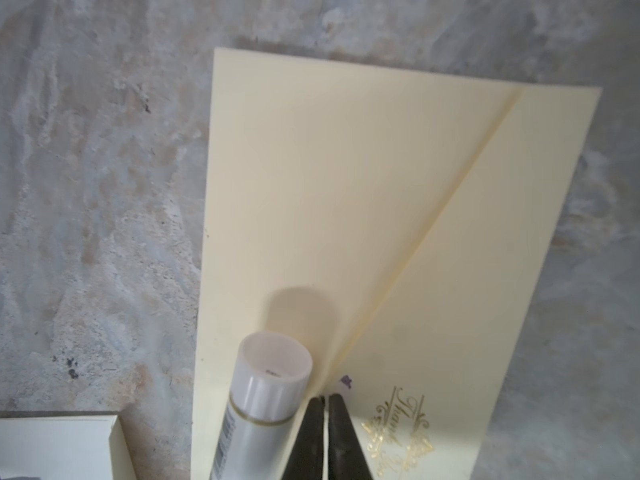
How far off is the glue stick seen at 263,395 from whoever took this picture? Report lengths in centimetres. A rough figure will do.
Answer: 8
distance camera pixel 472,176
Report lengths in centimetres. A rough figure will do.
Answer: 8
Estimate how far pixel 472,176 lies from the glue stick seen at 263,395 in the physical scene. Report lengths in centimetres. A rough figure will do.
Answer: 9
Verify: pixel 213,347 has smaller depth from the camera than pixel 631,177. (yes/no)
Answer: no
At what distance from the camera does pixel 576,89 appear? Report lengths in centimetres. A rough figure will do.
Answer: 8
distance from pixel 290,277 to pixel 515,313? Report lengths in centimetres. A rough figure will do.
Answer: 7
